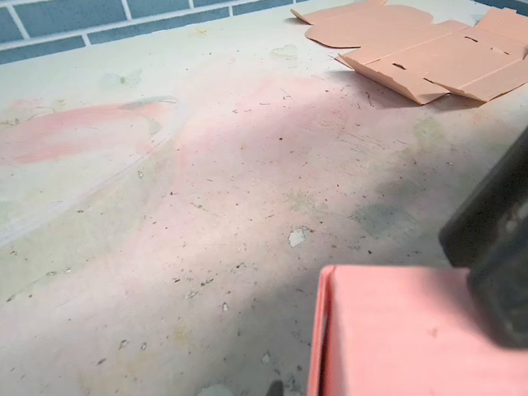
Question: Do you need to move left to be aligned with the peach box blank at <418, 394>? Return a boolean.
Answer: false

